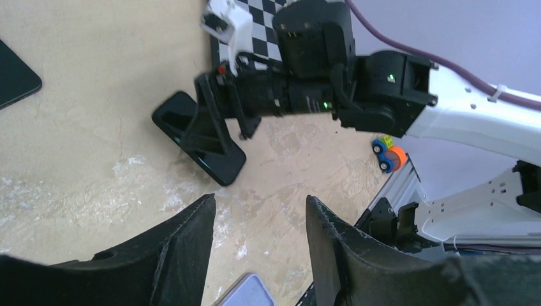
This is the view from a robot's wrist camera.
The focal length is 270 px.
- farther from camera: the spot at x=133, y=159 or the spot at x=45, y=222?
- The spot at x=133, y=159.
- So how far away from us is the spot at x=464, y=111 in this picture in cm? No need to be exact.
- 25 centimeters.
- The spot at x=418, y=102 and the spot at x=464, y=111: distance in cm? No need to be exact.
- 4 centimeters.
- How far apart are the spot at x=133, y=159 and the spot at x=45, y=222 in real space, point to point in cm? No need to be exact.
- 12 centimeters.
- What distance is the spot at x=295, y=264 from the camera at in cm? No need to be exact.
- 49 centimeters.
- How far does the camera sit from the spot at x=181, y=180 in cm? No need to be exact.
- 41 centimeters.
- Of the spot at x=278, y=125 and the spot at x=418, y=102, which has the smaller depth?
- The spot at x=418, y=102.
